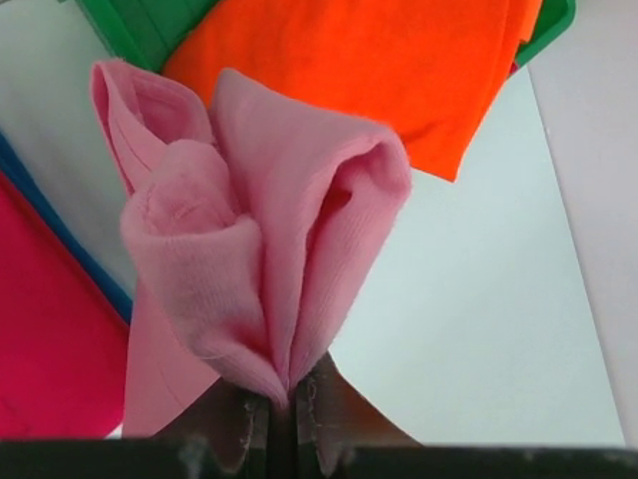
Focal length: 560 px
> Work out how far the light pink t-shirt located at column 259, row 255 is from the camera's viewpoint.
106 millimetres
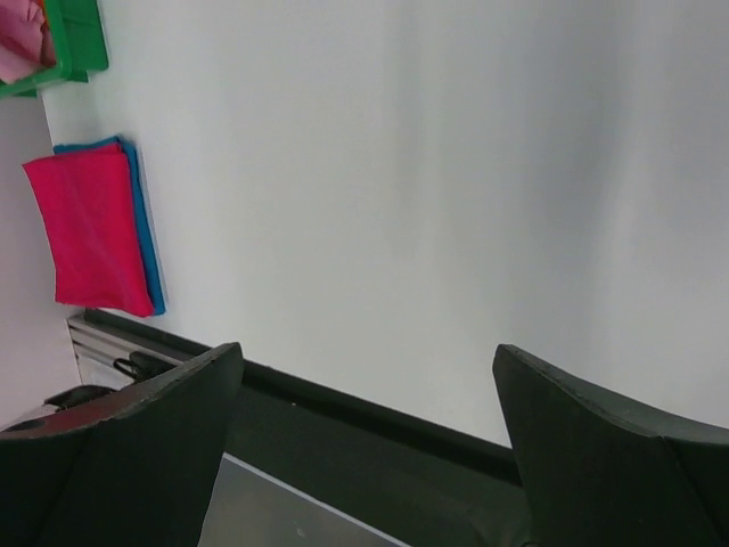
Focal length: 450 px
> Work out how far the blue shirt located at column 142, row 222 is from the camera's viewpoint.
570 millimetres
